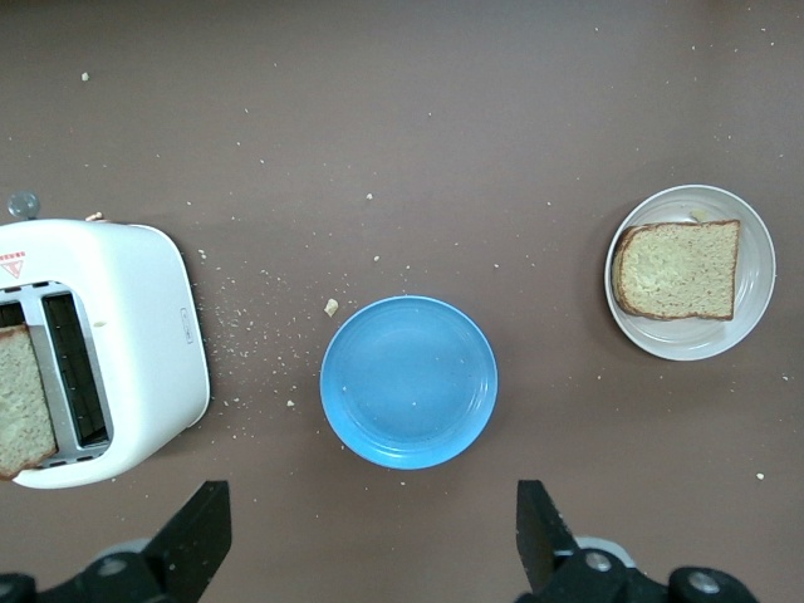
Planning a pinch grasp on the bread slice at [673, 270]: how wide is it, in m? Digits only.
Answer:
0.143
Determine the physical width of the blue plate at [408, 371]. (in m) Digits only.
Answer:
0.197
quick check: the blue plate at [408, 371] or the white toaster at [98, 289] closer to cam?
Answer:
white toaster
